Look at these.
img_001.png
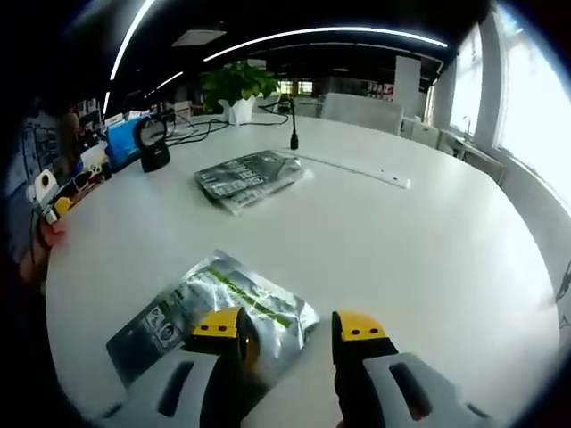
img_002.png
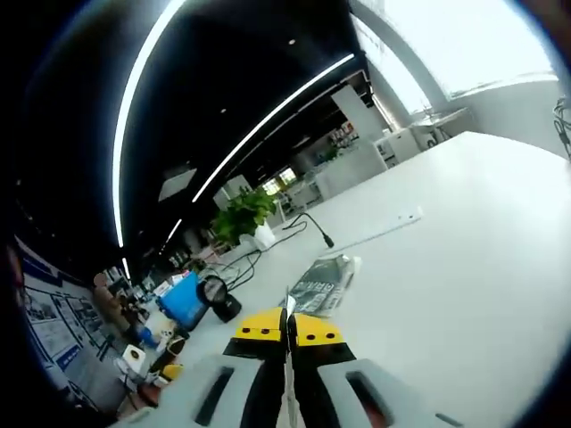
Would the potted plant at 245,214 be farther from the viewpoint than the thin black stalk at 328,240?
Yes
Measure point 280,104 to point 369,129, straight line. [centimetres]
251.7 centimeters
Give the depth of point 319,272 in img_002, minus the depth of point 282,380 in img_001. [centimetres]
30.9 centimeters
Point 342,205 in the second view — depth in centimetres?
80.2 centimeters
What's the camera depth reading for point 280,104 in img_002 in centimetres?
346.8 centimeters
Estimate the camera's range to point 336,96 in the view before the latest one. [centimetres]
86.8 centimeters
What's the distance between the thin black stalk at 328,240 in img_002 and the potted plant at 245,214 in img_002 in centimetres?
50.3 centimeters
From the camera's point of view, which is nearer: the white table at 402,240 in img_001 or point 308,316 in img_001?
Point 308,316 in img_001
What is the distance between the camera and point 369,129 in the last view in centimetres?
444.9 centimeters
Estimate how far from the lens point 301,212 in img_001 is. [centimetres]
22.2 centimeters
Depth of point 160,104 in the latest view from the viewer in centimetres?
155.7 centimeters
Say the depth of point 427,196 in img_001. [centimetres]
27.0 centimeters
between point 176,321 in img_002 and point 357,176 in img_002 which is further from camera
Point 357,176 in img_002
